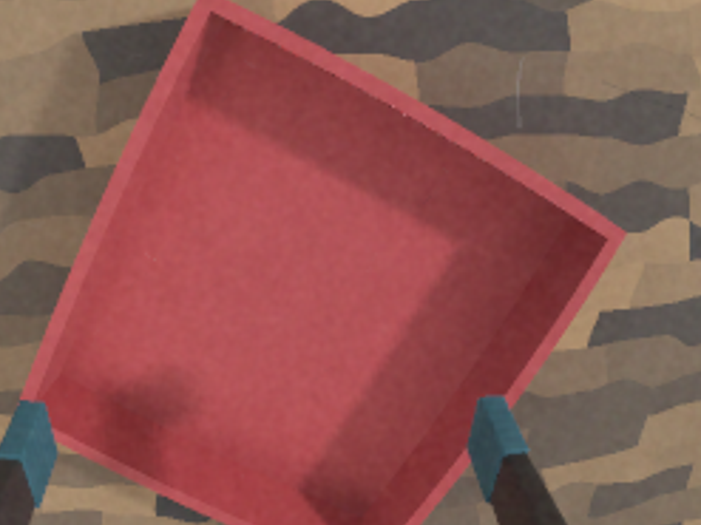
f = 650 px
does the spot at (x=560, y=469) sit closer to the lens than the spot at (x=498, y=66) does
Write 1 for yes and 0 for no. 0
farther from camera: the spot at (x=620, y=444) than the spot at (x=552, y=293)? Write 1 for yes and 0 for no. 1
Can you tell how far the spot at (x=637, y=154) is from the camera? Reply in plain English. The camera is separated from the spot at (x=637, y=154) by 16.8 cm.
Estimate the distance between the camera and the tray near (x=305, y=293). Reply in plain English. From where the picture was taken, the tray near (x=305, y=293) is about 17.1 cm away.
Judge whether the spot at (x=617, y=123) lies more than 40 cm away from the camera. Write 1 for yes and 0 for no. 0
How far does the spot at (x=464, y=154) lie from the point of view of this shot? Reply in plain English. The spot at (x=464, y=154) lies at roughly 16.3 cm from the camera.
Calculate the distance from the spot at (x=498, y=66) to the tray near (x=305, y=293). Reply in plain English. The Euclidean distance from the spot at (x=498, y=66) to the tray near (x=305, y=293) measures 7.8 cm.
